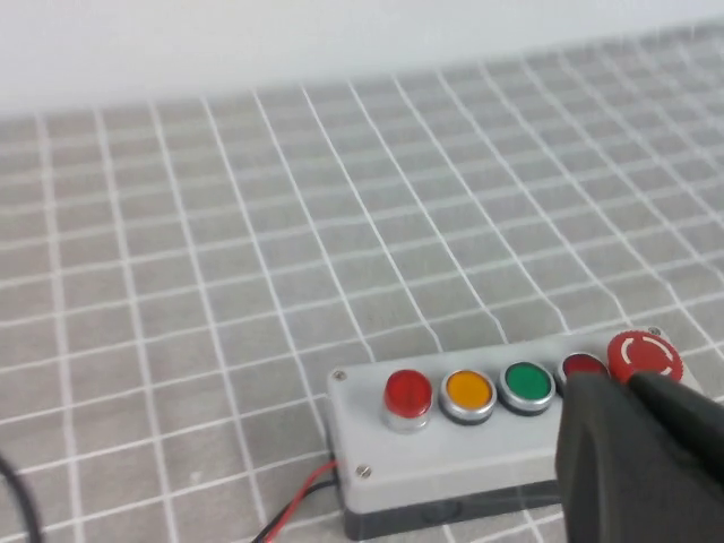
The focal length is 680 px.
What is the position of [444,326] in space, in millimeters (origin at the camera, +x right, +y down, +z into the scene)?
(64, 33, 488)

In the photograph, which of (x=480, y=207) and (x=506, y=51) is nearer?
(x=480, y=207)

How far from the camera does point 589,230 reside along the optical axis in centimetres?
56.5

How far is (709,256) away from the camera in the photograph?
0.55 m

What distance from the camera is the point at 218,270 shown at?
1.691 ft

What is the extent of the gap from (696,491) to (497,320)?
41.6 centimetres

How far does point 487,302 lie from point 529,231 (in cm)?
9.2

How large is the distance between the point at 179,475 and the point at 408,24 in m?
0.48

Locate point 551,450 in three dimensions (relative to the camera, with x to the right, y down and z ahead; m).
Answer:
(0.099, 0.086, 0.348)

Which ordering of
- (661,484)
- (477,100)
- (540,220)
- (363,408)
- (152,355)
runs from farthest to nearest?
(477,100) → (540,220) → (152,355) → (363,408) → (661,484)

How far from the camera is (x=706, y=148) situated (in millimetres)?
650

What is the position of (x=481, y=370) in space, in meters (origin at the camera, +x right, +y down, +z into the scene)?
(0.069, 0.049, 0.372)

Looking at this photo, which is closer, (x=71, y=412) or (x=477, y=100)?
(x=71, y=412)

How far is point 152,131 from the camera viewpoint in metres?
0.63

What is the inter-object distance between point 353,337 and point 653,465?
0.39 meters

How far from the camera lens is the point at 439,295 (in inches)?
20.01

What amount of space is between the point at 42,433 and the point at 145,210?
0.675ft

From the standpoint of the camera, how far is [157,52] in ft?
2.01

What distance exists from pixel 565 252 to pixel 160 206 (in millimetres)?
328

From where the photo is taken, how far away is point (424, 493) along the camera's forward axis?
1.143ft

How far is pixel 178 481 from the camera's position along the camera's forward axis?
400 mm

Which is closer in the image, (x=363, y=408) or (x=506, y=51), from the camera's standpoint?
(x=363, y=408)

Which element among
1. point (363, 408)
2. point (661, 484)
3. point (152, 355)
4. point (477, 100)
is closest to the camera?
point (661, 484)
